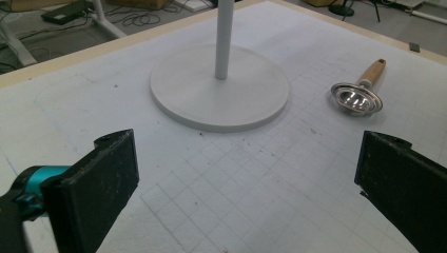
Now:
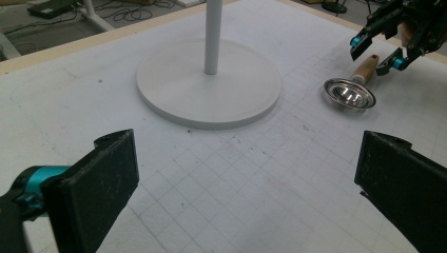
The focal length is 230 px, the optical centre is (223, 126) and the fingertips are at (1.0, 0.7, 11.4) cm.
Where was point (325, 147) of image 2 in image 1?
[332, 150]
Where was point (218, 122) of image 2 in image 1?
[228, 126]
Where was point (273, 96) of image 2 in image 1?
[281, 100]
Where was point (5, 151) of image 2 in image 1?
[32, 152]
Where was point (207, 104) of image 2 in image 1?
[217, 108]
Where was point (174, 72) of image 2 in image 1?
[186, 77]
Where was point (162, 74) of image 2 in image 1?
[175, 79]
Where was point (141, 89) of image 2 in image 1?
[155, 93]
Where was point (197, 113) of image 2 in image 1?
[209, 117]
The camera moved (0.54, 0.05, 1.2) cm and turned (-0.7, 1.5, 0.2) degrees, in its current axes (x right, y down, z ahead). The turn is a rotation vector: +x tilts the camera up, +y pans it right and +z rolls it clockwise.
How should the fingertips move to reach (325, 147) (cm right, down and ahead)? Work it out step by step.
In image 1: (332, 150)
Lens distortion: small
With the camera's turn undone = (332, 150) rotated by (0.7, -1.5, -0.2) degrees = (325, 147)
Parallax in x = 325 - 325 = 0 px, too small to triangulate
Depth ≈ 27.2 cm
Right of the camera = (x - centre x) * depth / focal length = (325 - 223) * 27.2 / 230 = 12.1 cm
Down from the camera = (y - centre y) * depth / focal length = (147 - 126) * 27.2 / 230 = 2.5 cm
Offset = (right, down, depth) - fingertips = (12.1, 2.5, 27.2) - (1.0, 0.7, 11.4) = (11.1, 1.8, 15.8) cm
If I closed now, would that point be between the fingertips? no
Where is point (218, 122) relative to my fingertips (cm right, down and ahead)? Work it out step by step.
In image 1: (228, 126)
Lens distortion: small
With the camera's turn undone = (228, 126) rotated by (0.7, -1.5, -0.2) degrees = (222, 123)
Parallax in x = 222 - 218 = 4 px, too small to triangulate
Depth ≈ 26.8 cm
Right of the camera = (x - centre x) * depth / focal length = (218 - 223) * 26.8 / 230 = -0.6 cm
Down from the camera = (y - centre y) * depth / focal length = (122 - 126) * 26.8 / 230 = -0.5 cm
Offset = (right, down, depth) - fingertips = (-0.6, -0.5, 26.8) - (1.0, 0.7, 11.4) = (-1.6, -1.2, 15.4) cm
If I closed now, would that point be between the fingertips? no
